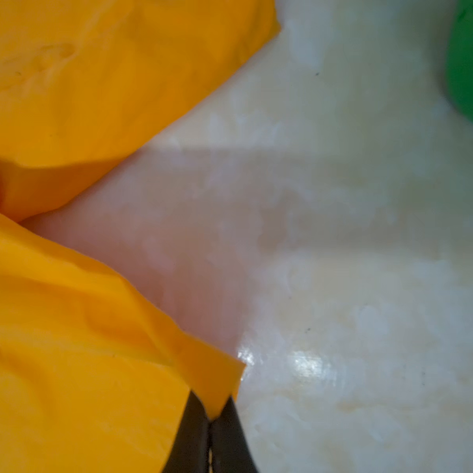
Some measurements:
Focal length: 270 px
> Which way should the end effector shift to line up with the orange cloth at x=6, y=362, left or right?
Left
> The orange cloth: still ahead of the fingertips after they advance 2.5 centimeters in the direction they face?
Yes
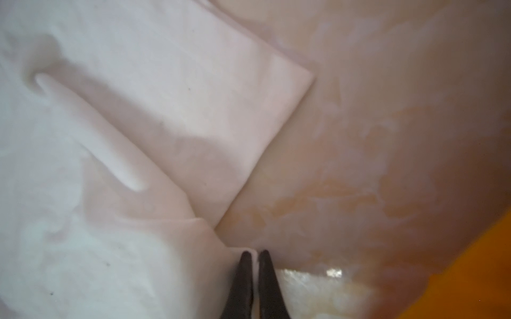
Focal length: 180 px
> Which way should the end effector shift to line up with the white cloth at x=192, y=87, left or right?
Left
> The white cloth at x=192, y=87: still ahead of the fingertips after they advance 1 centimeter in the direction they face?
Yes
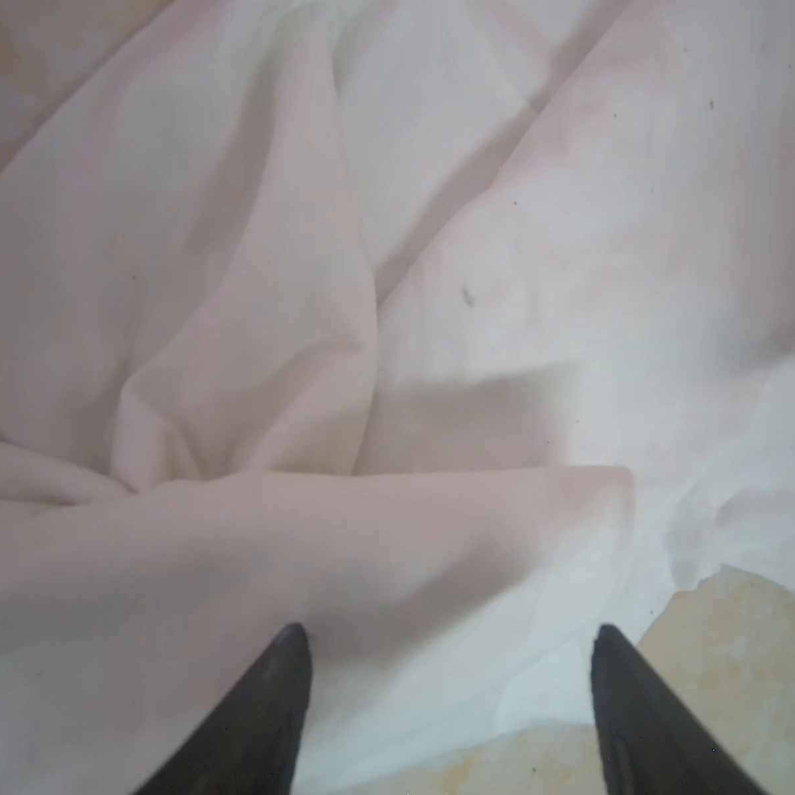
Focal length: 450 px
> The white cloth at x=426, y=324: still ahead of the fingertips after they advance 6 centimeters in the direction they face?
Yes
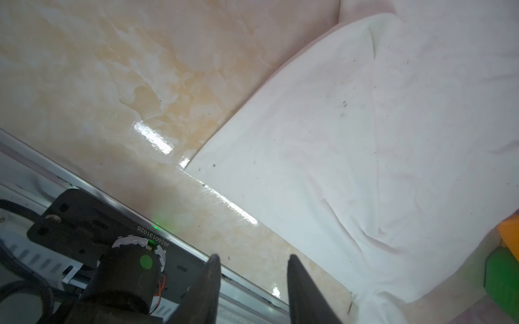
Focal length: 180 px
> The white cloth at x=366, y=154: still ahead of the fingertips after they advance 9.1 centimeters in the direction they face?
Yes
